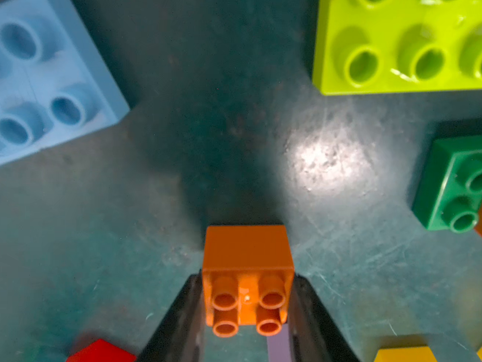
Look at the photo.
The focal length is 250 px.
Which one, the light-blue brick at (4,87) or the small orange lego brick at (247,261), is farther from the gripper's fingertips?
The light-blue brick.
What lateral direction should the gripper take to approach the lime brick at (449,17)?
Right.
Regarding the picture, is the small orange lego brick at (247,261) down or up from the lime brick at (449,17)?
Down.
